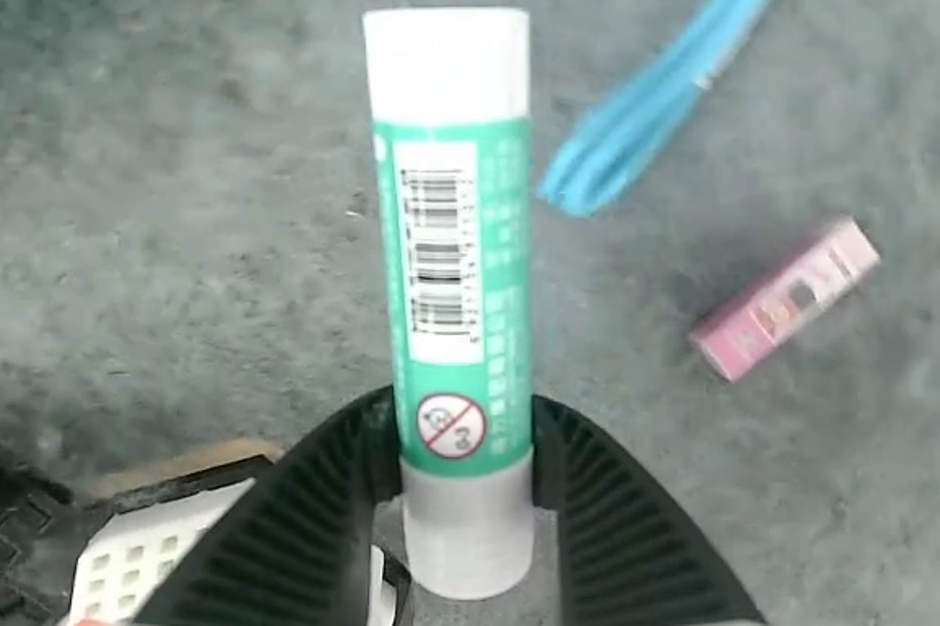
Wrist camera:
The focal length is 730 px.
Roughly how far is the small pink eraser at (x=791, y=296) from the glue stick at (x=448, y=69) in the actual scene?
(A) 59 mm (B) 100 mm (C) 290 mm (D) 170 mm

D

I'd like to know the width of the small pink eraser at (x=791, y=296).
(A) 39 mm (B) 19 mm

B

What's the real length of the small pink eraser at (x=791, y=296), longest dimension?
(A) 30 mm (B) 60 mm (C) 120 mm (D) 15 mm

B

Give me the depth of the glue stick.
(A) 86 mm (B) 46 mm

A

